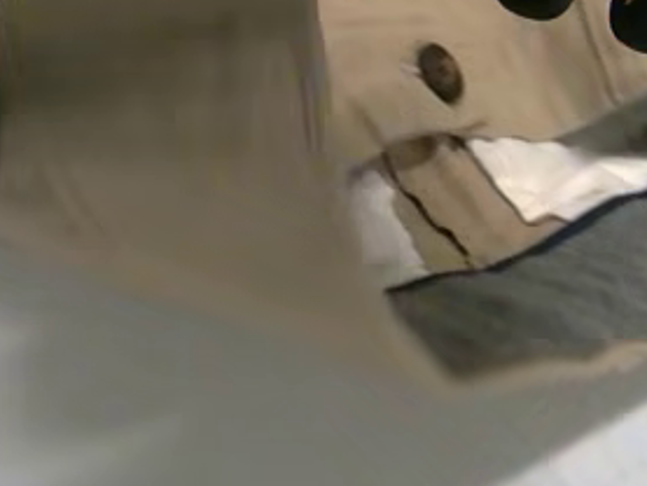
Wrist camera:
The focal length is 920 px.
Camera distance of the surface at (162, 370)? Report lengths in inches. roughly 6.9 in
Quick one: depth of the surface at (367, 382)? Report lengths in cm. roughly 19.3 cm
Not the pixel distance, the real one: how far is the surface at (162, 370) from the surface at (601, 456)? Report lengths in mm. roughly 101 mm
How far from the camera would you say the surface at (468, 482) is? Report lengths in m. roughly 0.189 m
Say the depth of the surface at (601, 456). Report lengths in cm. roughly 21.1 cm
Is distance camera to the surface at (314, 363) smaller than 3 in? no
